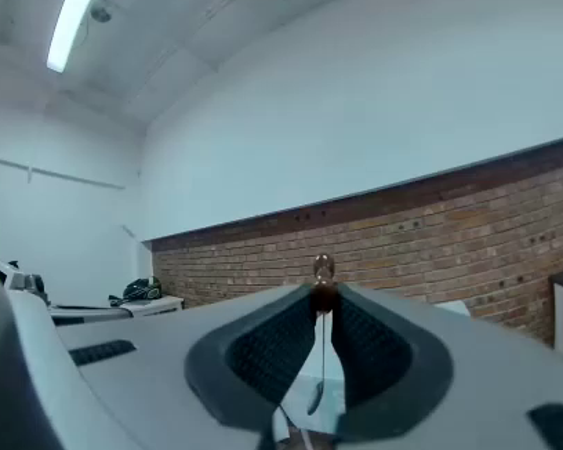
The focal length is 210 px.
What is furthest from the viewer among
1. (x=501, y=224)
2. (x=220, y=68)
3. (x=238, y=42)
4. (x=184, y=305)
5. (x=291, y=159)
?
(x=184, y=305)

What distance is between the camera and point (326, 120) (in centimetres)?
110.3

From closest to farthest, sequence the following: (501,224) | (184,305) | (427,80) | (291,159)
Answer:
1. (501,224)
2. (427,80)
3. (291,159)
4. (184,305)

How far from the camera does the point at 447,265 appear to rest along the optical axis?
2.820 feet

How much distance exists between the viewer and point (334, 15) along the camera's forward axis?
1.05 meters

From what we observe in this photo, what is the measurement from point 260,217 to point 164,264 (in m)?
1.65

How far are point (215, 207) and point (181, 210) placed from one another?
546mm

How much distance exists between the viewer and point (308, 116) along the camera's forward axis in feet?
3.85

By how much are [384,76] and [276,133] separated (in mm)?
776

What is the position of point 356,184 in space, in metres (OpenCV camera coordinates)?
(0.386, -0.205, 1.009)

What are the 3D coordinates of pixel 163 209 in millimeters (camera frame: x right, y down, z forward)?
(-1297, -137, 2210)

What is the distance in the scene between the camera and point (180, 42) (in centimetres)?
149.8

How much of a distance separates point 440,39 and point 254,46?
1579mm

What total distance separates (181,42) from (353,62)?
5.642 feet

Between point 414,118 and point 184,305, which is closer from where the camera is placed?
point 414,118

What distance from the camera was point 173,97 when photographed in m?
2.25

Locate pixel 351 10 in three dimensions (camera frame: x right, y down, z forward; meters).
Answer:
(0.445, -1.560, 0.969)

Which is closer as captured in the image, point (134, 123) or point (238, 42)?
point (238, 42)

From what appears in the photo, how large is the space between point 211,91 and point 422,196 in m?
2.09

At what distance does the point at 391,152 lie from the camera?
895mm

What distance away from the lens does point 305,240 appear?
1348mm

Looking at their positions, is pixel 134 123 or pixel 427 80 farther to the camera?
pixel 134 123

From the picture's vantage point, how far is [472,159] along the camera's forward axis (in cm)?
66.8
